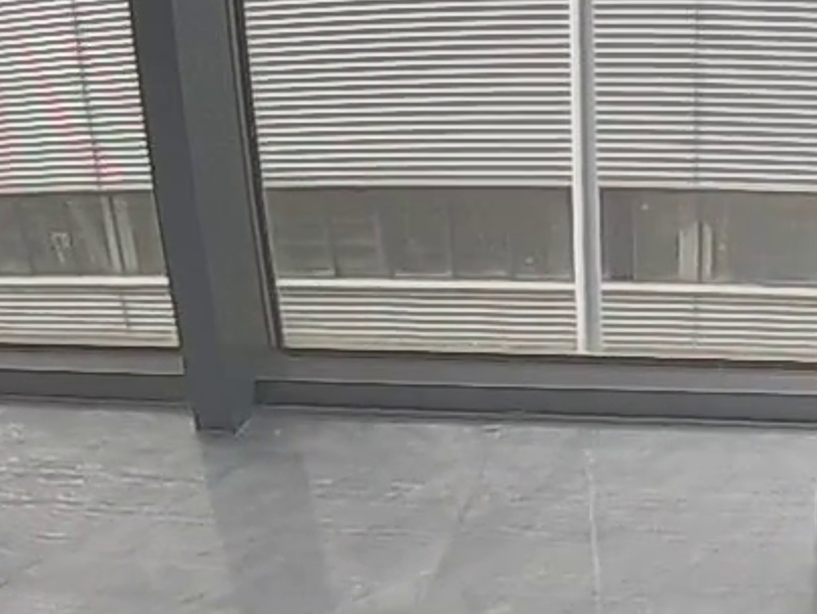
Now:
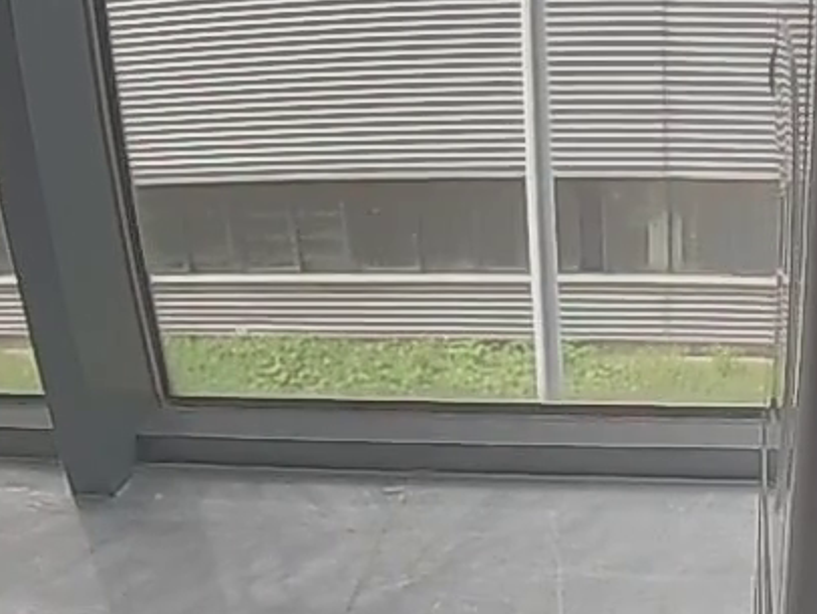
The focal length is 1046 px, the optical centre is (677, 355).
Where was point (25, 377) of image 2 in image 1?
[155, 327]
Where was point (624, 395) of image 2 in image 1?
[684, 350]
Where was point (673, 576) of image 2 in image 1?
[734, 499]
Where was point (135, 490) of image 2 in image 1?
[255, 426]
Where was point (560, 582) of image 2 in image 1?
[635, 503]
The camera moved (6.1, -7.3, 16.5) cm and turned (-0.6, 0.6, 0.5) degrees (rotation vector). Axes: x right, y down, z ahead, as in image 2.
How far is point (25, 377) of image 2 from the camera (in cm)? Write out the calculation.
In image 1: (155, 327)
Lens distortion: too large to triangulate
Depth by eye ≈ 129.6 cm
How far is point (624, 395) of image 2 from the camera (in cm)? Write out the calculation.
In image 1: (684, 350)
Lens distortion: small
Without the rotation = (684, 350) rotated by (0.6, -0.6, -0.5) degrees = (673, 339)
Shift in y = 339 - 395 = -56 px
Pixels from centre = 339 - 355 = -16 px
Depth = (focal length · move down - pixels from centre · move ahead) / shift = (1046 · (-7.3) - (-16) · 16.5) / (-56) = (-7635.8 - (-264)) / (-56) = -7371.8 / (-56) = 131.6 cm
